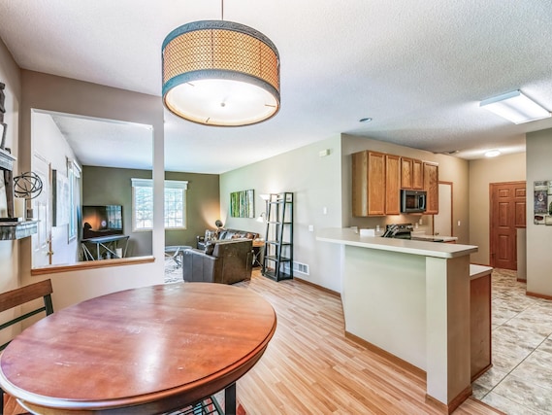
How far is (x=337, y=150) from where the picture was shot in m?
4.33

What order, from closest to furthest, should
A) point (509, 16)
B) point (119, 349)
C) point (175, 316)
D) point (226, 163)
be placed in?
point (119, 349) → point (175, 316) → point (509, 16) → point (226, 163)

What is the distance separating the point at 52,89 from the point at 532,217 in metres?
6.58

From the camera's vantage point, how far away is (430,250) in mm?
1943

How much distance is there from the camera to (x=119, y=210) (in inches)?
275

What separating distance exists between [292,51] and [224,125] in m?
1.06

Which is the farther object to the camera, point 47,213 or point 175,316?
point 47,213

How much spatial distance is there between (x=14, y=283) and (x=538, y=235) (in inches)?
261

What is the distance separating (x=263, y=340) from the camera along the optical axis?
1.11 m

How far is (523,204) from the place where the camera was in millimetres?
5783

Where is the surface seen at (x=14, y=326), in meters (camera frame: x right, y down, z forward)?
(-2.15, 0.97, 2.03)

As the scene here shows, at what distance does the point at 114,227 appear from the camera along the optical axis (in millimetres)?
6855

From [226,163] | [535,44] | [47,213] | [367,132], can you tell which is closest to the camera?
[535,44]

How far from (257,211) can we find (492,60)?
204 inches

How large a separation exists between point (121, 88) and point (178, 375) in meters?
2.75

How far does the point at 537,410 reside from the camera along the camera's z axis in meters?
1.91

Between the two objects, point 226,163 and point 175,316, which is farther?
point 226,163

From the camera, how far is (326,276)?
4.53m

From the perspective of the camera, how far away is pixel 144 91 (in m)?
2.65

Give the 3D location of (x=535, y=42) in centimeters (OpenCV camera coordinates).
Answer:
(190, -121, 202)

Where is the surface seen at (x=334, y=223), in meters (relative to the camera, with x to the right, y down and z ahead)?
(0.95, 0.26, 4.40)

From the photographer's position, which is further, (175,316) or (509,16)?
(509,16)

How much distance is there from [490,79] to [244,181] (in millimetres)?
5517
